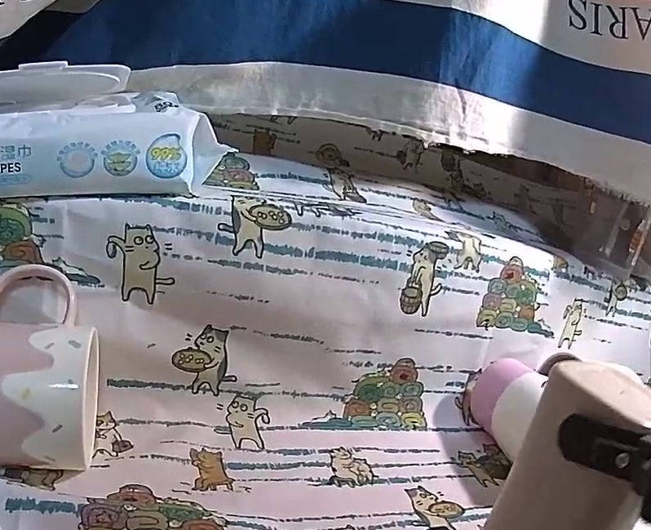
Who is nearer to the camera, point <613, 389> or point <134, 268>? point <613, 389>
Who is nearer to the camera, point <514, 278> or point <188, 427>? point <188, 427>
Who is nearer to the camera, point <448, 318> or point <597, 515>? point <597, 515>
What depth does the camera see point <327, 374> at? about 14.3 inches
